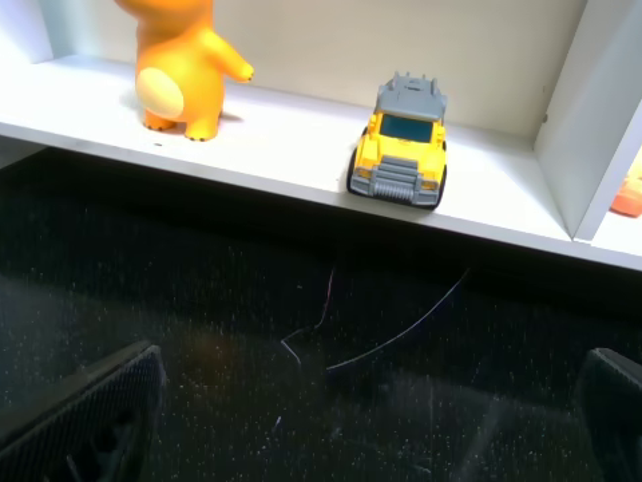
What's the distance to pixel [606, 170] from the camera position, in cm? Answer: 25.2cm.
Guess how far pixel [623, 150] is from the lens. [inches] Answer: 9.5in.
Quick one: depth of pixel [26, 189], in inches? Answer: 17.6in.
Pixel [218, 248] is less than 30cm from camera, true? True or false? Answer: False.
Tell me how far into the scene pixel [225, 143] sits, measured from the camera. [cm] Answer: 35.2cm.
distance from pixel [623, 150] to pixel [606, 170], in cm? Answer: 1.5cm.
